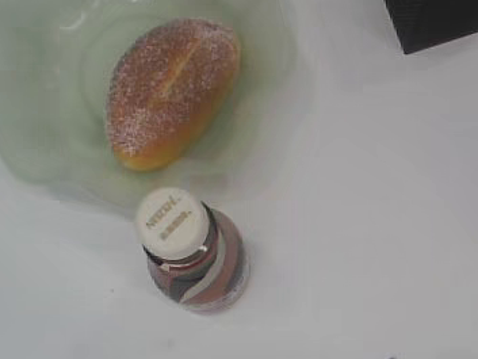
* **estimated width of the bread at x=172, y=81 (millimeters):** 67
